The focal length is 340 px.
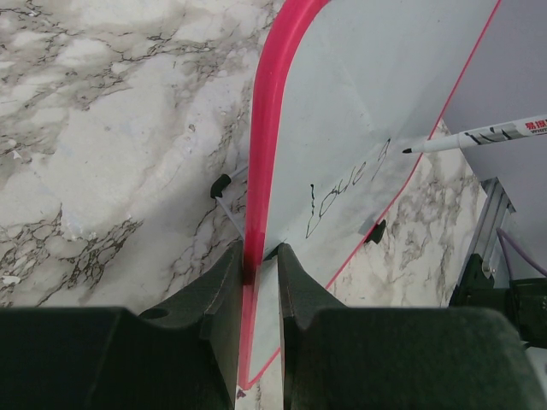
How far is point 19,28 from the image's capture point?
249 millimetres

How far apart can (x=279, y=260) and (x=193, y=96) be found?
0.835 ft

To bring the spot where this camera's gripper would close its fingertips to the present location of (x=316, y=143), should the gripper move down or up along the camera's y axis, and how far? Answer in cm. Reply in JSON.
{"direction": "up", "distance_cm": 4.2}

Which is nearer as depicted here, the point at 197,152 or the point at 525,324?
the point at 197,152

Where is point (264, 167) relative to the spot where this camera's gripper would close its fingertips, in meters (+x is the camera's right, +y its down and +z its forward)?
(0.003, -0.031, -0.053)

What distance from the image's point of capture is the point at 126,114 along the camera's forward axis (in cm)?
28.3

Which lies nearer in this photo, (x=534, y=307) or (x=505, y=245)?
(x=534, y=307)

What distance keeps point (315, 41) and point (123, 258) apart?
0.23m

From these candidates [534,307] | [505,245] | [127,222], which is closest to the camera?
[127,222]

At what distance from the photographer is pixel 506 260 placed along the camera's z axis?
25.46 inches

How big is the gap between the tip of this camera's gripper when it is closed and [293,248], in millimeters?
19

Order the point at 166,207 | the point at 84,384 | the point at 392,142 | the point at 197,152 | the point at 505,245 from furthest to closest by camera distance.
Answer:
the point at 505,245 > the point at 197,152 > the point at 166,207 > the point at 392,142 > the point at 84,384

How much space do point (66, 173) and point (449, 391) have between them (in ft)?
0.92

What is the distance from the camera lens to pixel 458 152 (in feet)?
2.10

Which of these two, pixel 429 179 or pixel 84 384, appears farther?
pixel 429 179

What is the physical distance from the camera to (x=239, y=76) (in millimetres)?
364

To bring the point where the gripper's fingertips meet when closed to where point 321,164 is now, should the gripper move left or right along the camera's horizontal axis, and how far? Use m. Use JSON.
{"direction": "right", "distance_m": 0.025}

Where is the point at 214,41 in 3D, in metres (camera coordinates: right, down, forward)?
(-0.065, -0.179, 0.354)

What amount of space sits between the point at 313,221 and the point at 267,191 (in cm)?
6.7

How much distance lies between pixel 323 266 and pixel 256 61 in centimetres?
25.4

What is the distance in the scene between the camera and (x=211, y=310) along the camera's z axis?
0.251 feet

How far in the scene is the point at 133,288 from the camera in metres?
0.26

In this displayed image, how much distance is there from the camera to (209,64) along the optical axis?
0.34 meters

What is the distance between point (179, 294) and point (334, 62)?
7.9cm

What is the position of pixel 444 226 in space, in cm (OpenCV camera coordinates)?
(27.5, 2.9, 54.6)

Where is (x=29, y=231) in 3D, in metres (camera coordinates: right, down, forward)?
(-0.169, 0.016, 0.226)

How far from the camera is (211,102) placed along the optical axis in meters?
0.33
